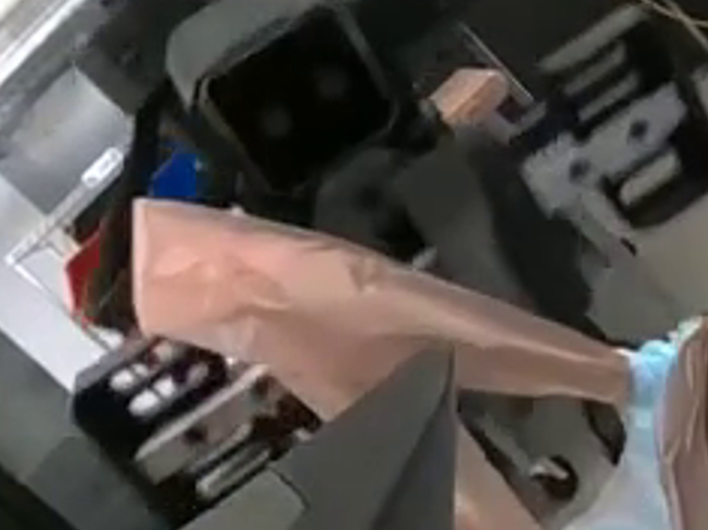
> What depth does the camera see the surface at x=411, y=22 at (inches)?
approx. 10.2 inches
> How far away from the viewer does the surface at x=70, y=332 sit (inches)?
approx. 192.9 inches
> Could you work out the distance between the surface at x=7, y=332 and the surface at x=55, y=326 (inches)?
approx. 8.6 inches
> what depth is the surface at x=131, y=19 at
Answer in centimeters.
approx. 29.9 centimeters
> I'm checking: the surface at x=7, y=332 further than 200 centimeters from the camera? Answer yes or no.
yes
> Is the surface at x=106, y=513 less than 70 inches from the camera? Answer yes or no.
no
